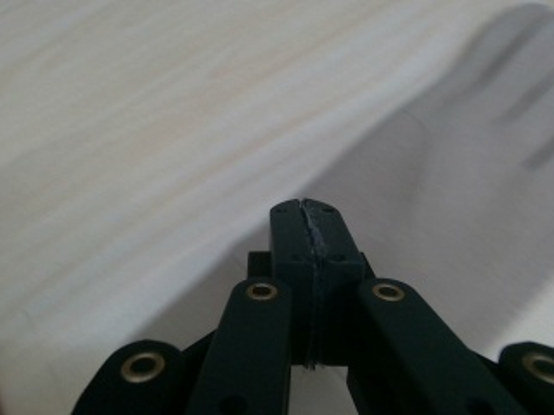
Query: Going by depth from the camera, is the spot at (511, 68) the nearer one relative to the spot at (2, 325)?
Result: no
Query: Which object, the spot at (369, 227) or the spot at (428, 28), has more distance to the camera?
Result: the spot at (428, 28)
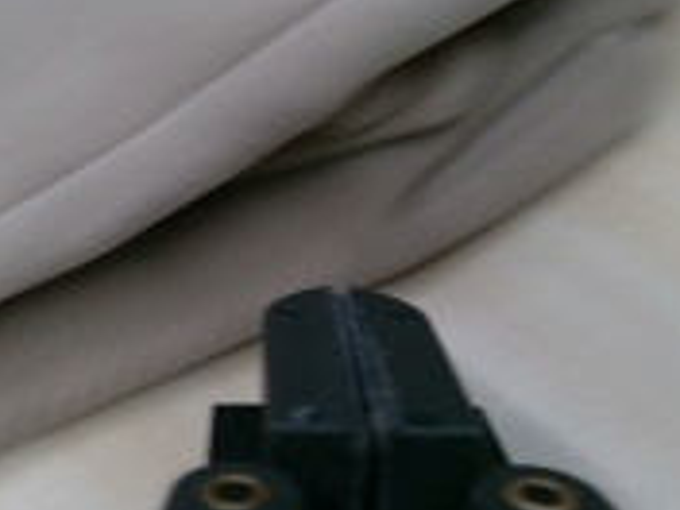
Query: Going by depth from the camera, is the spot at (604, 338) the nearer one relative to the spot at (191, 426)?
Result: no
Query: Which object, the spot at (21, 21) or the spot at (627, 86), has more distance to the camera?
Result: the spot at (627, 86)
